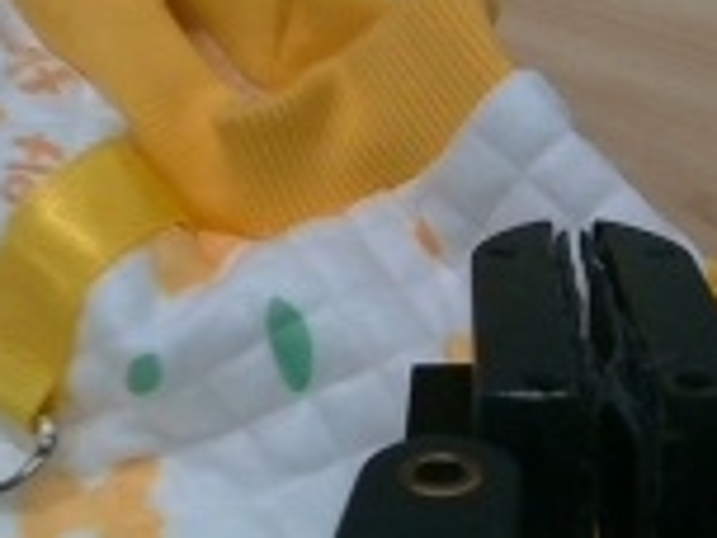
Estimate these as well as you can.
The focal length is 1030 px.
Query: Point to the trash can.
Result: not found
Query: What's the as-the-crow-flies distance from the point at 82,176 to the orange strap at 58,271, in inches?
Result: 0.6 inches
